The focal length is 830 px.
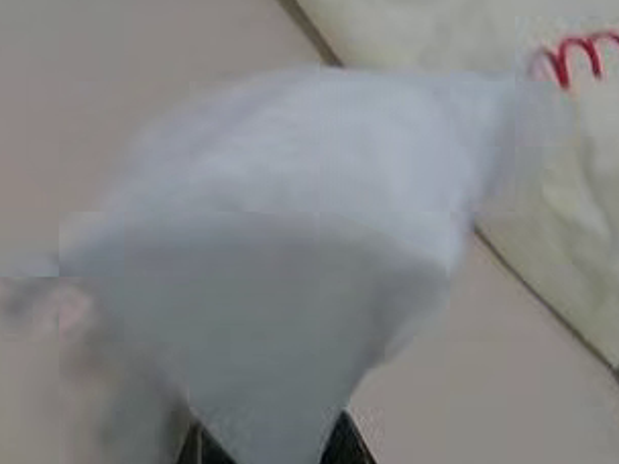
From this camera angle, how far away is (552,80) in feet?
1.370

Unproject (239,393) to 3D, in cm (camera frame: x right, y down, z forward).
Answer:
(-0.7, 1.5, 7.7)

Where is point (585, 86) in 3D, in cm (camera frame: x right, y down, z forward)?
(12.6, -6.7, 41.6)

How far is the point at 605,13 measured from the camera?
42.9cm

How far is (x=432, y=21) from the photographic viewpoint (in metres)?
0.434

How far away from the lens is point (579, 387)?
397mm

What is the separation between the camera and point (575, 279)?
404mm

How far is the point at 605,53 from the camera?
421 millimetres

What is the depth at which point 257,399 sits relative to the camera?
0.254ft

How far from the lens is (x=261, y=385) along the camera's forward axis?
0.078 meters

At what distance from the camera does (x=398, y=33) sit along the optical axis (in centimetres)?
43.6
